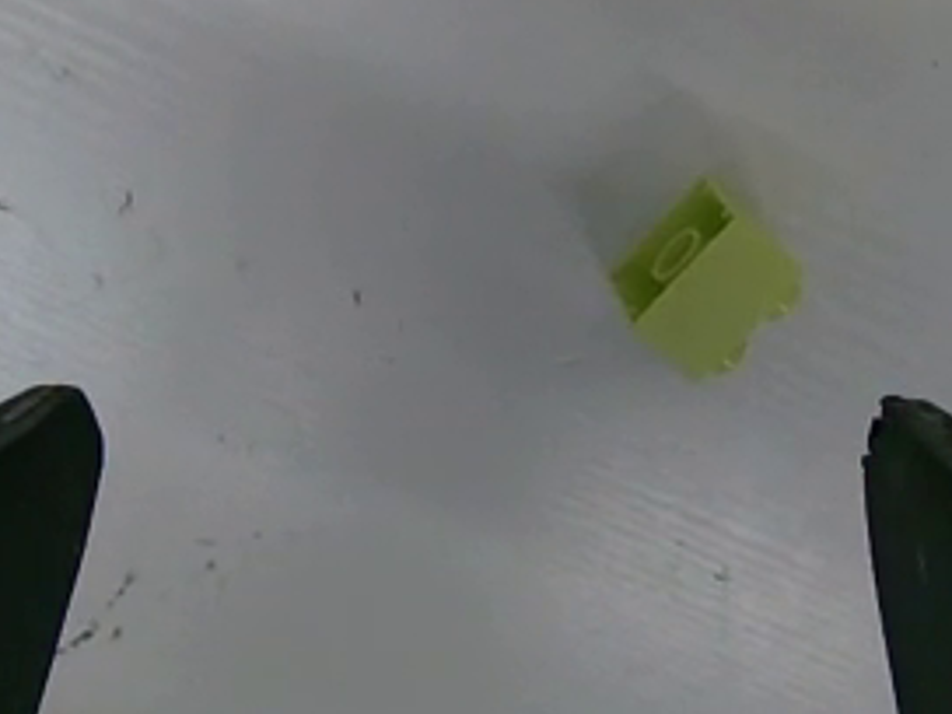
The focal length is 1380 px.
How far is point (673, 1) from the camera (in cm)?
28.0
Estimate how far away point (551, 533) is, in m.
0.317
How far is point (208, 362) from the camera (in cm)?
29.6
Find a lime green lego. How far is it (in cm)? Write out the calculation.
Location: (705, 278)
Edge pixels: (648, 343), (764, 227)
Span in pixels = sqrt((764 - 648)^2 + (343 - 227)^2) = 164 px
Physical span: about 3.2 cm
Depth = focal length * physical span / span in pixels = 1380 * 3.2 / 164 = 26.9 cm
